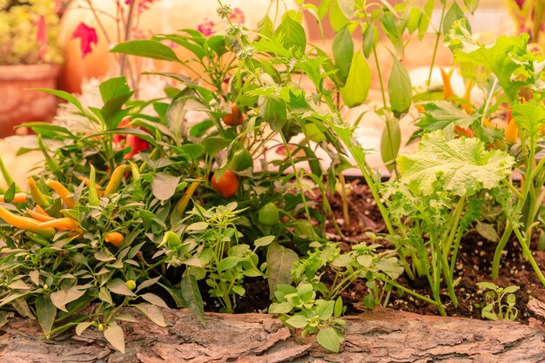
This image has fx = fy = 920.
Of the pair the small green leaf cluster at (310, 313) and the pink flower at (41, 35), the one farther out is the pink flower.
The camera sees the green stem at (297, 177) at a depth of 77.1 cm.
Taking depth into account, the point at (83, 197) and the yellow chili pepper at (62, 225) are 3.9 cm apart.
From the viewpoint of this photo, the green chili pepper at (93, 189) is 73.0 cm away.
Measured from the camera, the green leaf at (453, 165) is 66.0 cm away.
Looking at the point at (83, 197) and the point at (97, 146), the one further back is the point at (97, 146).
The distance from the camera to the yellow chili pepper at (62, 225) is 71.3 cm.
The estimated depth of the point at (124, 198) from the camera is 75.1 cm.
